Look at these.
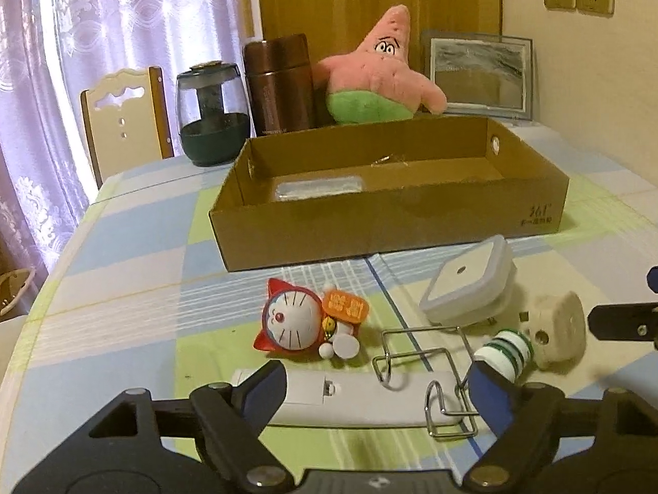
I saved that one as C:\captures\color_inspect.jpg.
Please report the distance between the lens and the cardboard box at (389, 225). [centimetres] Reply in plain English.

The camera is separated from the cardboard box at (389, 225) by 32.9 cm.

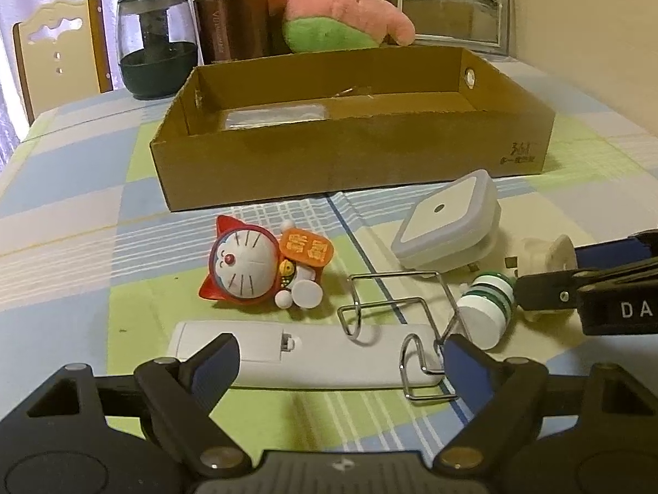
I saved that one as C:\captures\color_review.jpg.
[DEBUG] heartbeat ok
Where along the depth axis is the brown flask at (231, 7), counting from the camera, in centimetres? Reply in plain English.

From the lens, the brown flask at (231, 7) is about 49.3 cm away.

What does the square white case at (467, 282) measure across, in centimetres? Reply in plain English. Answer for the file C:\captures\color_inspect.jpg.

A gripper closing on the square white case at (467, 282) needs an opening of about 7.1 cm.

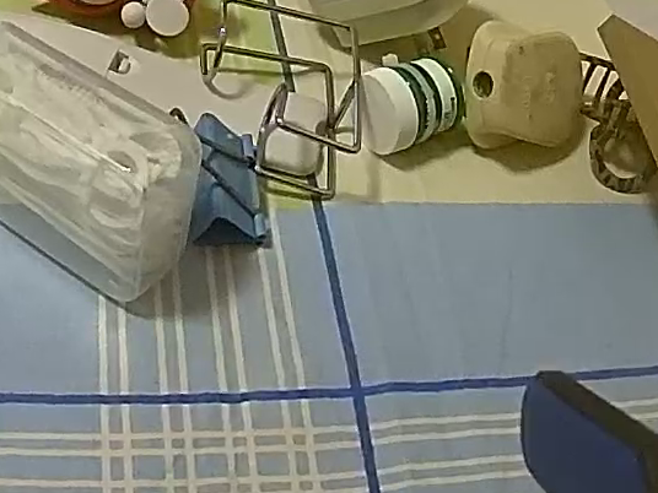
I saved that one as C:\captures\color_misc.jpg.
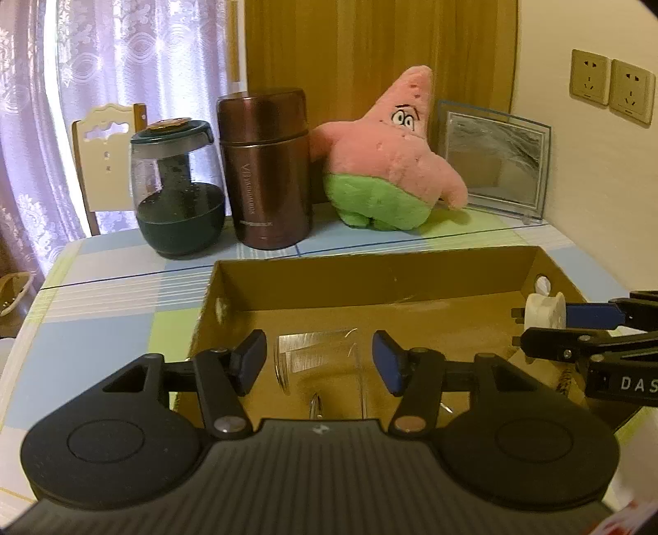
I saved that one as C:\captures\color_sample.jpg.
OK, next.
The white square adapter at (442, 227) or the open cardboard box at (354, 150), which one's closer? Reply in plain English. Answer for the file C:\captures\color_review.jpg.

When the open cardboard box at (354, 150) and the white square adapter at (442, 227) are compared by distance to the camera, the closer is the white square adapter.

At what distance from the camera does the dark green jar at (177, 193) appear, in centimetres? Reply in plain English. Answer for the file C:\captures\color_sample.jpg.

The dark green jar at (177, 193) lies at roughly 34.3 cm from the camera.

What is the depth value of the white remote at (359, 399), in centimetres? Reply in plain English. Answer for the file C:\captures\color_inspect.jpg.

The distance from the camera to the white remote at (359, 399) is 21.4 cm.

